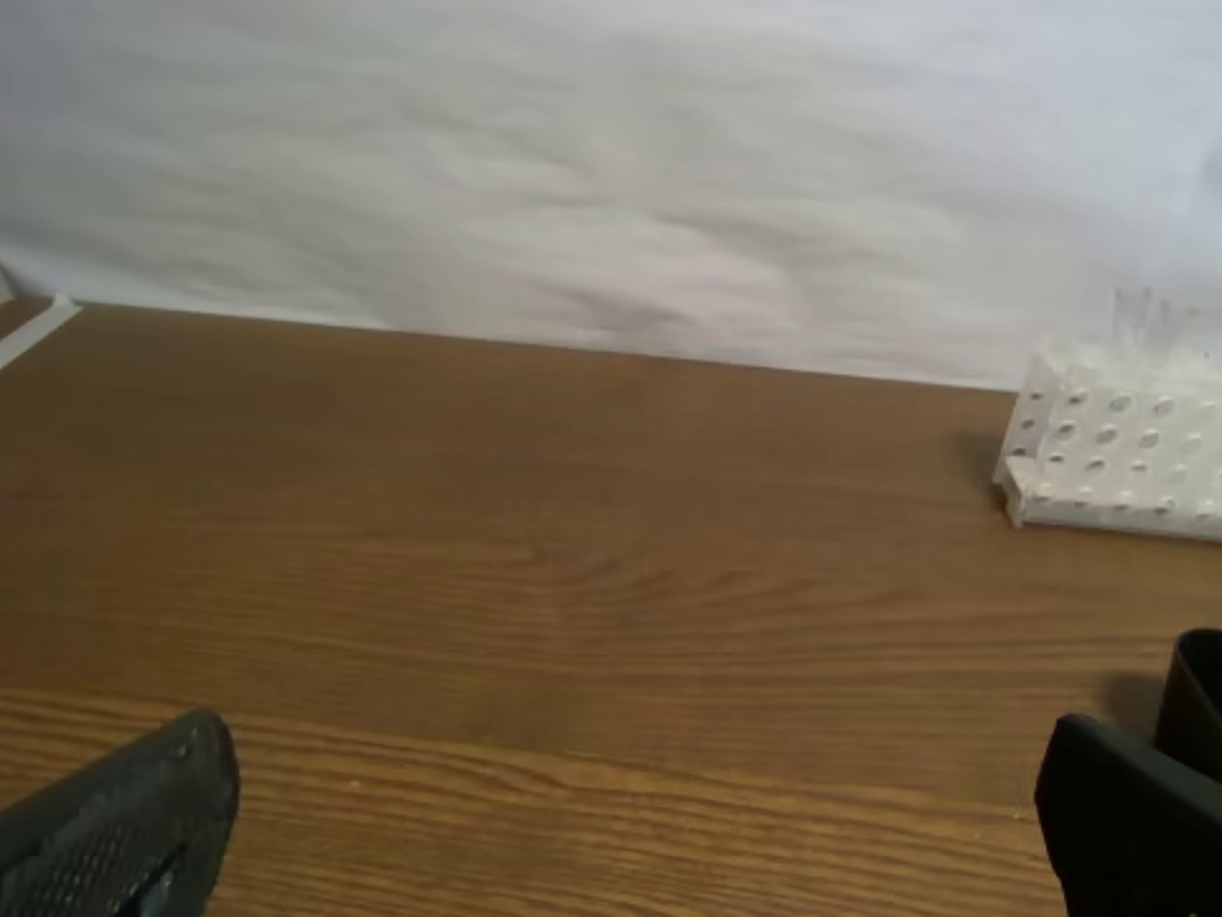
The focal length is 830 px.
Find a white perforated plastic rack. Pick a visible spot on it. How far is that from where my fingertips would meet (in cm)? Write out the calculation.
Where the fingertips would meet: at (633, 766), depth ≈ 9.6 cm
White perforated plastic rack: at (1195, 447), depth ≈ 43.0 cm
Forward = object depth - fingertip depth = 43.0 - 9.6 = 33.4 cm
Right of the fingertips ≈ 29.6 cm
Down from the fingertips ≈ -4.3 cm
Straight-line distance = √(forward² + right² + down²) = √(33.4² + 29.6² + (-4.3)²) = 44.8 cm
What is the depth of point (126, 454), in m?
0.478
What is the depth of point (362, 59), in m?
0.561
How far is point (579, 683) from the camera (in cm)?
34.3
